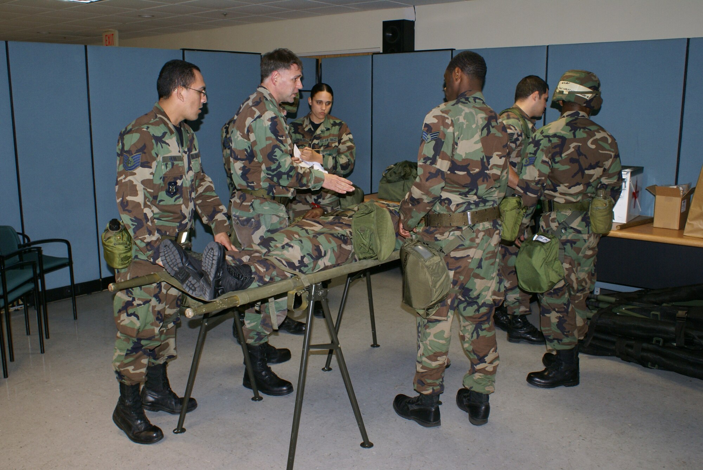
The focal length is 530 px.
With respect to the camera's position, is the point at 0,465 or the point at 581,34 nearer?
the point at 0,465

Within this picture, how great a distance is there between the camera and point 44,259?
13.2 ft

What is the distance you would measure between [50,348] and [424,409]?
254 cm

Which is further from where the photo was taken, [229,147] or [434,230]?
[229,147]

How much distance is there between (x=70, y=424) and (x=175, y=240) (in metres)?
1.13

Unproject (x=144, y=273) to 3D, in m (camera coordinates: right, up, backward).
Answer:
(-0.95, -0.18, -2.45)

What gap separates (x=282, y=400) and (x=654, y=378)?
7.27ft

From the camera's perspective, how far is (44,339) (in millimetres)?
3725

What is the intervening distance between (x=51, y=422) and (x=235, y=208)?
141cm

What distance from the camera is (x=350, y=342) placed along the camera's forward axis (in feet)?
12.2

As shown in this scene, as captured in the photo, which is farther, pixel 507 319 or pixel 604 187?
pixel 507 319

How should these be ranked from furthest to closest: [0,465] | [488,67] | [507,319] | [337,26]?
[337,26] → [488,67] → [507,319] → [0,465]

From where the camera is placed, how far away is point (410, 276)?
2326mm

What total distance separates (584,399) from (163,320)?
2.28 m

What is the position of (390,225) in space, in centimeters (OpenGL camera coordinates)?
(18, 4, -238)

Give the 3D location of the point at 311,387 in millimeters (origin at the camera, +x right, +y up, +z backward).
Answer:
(-228, -881, -3068)

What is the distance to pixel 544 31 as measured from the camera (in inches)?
257

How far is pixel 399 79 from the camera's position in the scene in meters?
5.58

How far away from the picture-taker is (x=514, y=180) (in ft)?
11.8

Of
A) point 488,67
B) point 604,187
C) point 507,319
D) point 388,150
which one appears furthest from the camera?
point 388,150

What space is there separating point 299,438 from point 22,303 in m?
3.10

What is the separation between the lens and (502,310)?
13.3 ft

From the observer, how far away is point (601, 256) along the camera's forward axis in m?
4.40
